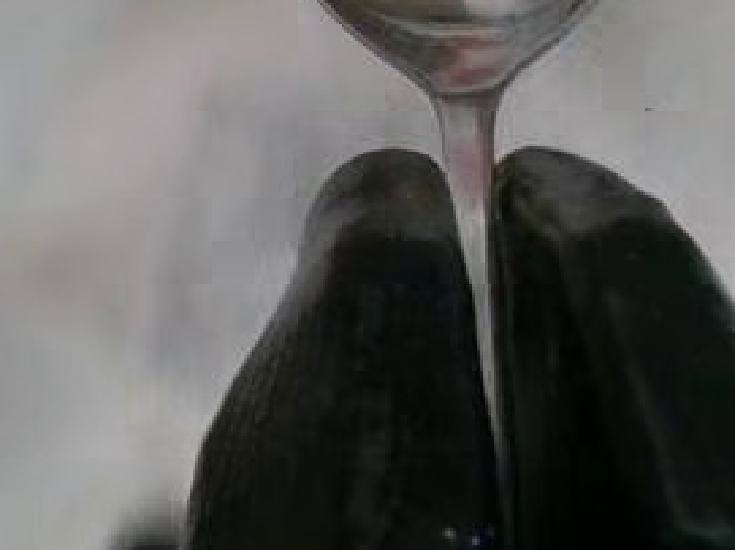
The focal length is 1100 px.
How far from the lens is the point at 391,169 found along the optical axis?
89 millimetres

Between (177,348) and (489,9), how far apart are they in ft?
1.904

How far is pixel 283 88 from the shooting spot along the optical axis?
27.95 inches

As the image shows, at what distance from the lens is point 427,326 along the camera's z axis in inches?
2.63

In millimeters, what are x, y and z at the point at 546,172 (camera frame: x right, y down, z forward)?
(14, -8, 86)

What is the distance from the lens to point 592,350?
67 millimetres

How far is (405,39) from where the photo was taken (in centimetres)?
11.3

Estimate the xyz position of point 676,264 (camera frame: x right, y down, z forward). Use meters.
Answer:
(0.020, -0.001, 0.073)

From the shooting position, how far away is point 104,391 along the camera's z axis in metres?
0.664

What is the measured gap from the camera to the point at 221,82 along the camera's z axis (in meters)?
0.708

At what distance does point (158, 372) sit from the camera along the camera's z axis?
2.196 ft

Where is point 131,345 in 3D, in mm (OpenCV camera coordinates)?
(-146, 43, 671)

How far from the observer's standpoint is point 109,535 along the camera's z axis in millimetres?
649
